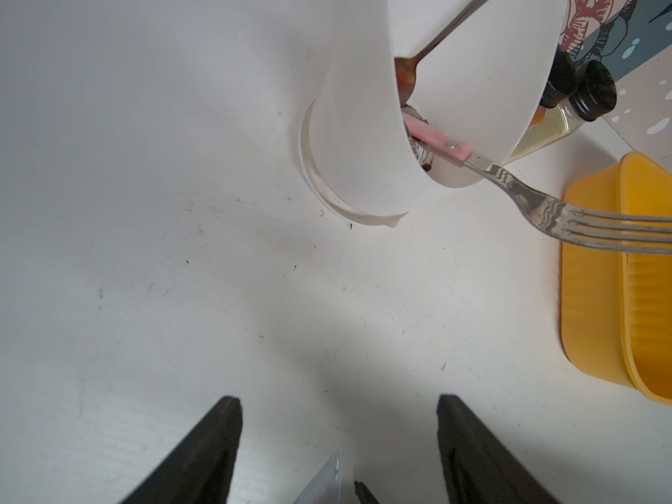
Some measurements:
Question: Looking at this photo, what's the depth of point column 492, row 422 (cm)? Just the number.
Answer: 26.8

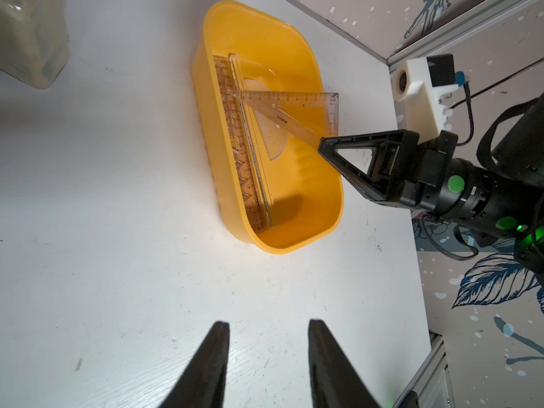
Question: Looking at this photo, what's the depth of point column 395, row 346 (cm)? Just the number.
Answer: 47.9

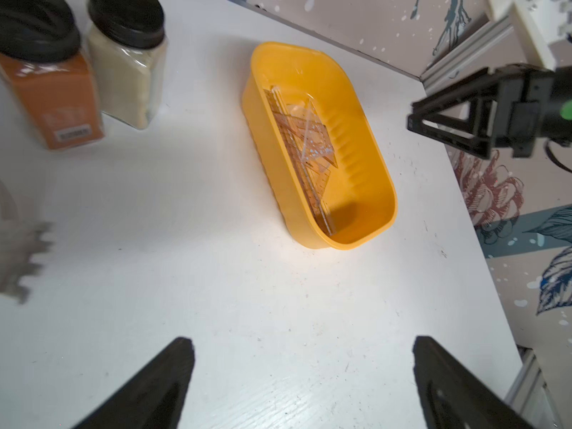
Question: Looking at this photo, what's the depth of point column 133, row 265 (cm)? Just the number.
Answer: 21.8

